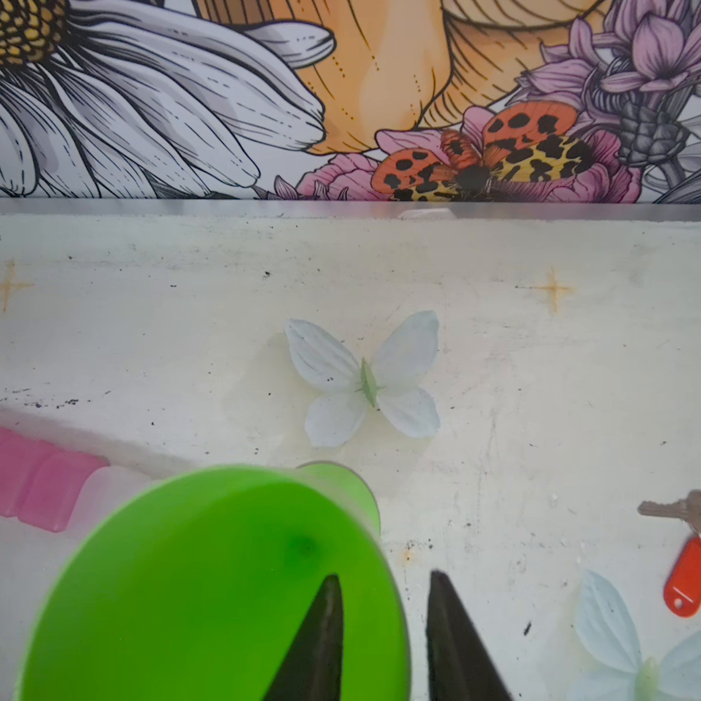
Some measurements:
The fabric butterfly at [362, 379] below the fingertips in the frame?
no
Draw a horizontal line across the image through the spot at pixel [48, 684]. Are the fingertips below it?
no
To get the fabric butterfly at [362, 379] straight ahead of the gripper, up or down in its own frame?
down
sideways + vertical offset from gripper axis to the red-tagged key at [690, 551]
193 mm right, 121 mm down
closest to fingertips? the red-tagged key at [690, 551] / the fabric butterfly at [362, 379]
fabric butterfly
